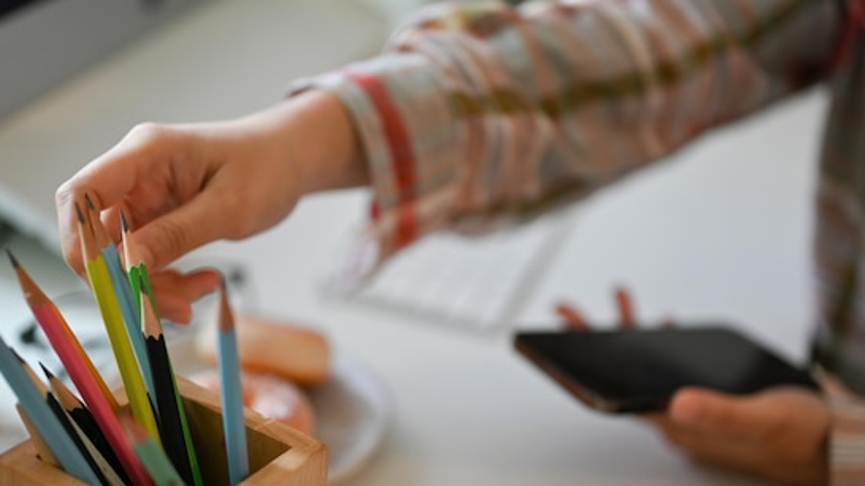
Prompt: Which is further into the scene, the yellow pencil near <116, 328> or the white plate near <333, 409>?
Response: That's the white plate.

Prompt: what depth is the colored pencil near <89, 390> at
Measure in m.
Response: Roughly 0.643 m.

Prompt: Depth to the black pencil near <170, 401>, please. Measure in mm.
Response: It's roughly 662 mm from the lens.

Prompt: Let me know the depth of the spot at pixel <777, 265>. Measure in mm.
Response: Looks like 1213 mm.

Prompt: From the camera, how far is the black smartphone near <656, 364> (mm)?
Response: Approximately 975 mm.

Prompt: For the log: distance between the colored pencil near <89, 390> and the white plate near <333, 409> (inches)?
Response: Just about 13.0 in.

